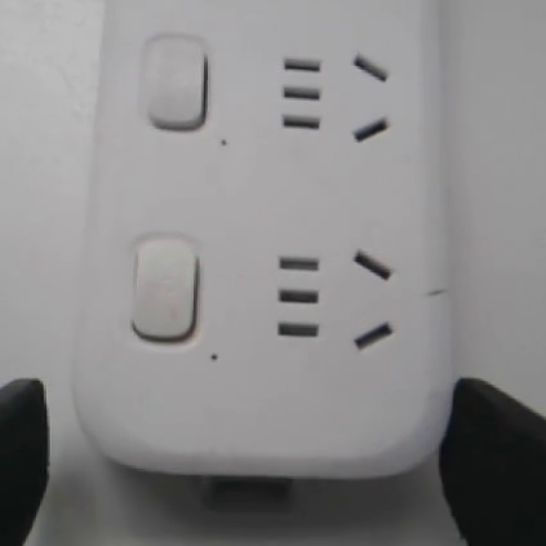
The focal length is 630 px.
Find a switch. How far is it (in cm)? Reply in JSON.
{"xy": [176, 58], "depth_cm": 13.0}
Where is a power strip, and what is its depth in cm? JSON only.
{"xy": [265, 332], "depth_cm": 11.7}
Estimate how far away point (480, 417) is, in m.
0.10
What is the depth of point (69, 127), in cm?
15.2
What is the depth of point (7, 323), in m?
0.14
